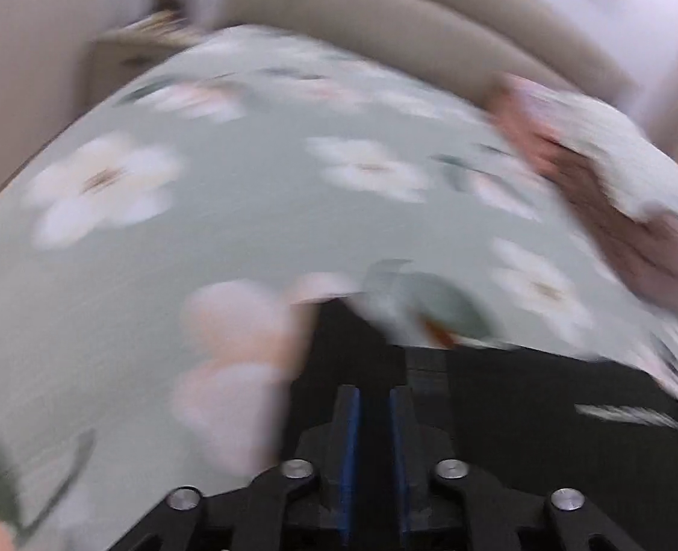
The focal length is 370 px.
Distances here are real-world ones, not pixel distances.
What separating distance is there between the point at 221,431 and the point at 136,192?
0.266m

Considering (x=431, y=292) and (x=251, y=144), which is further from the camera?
(x=251, y=144)

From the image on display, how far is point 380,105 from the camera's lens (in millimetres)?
853

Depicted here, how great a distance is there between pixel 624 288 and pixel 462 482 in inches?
34.93

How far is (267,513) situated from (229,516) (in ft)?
0.034

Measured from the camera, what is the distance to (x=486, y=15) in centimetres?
118.1

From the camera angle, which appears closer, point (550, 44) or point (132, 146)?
point (132, 146)

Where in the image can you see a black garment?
(536, 429)

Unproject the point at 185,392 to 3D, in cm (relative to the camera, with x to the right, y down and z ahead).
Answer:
(-10.5, 7.7, 22.9)

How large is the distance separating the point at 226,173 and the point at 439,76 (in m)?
1.261

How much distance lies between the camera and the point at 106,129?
0.407m

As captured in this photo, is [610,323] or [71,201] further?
[610,323]

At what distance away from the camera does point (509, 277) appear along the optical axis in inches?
19.21

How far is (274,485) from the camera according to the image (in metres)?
0.068

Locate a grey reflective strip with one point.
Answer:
(621, 416)

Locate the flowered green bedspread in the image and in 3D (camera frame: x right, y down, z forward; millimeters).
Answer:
(266, 225), at (-76, -52, 380)

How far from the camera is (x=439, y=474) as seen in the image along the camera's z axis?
2.74 inches

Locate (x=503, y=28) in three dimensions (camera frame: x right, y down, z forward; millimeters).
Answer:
(657, -1068, 1211)

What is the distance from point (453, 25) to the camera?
1204 millimetres

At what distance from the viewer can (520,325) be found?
41.7cm
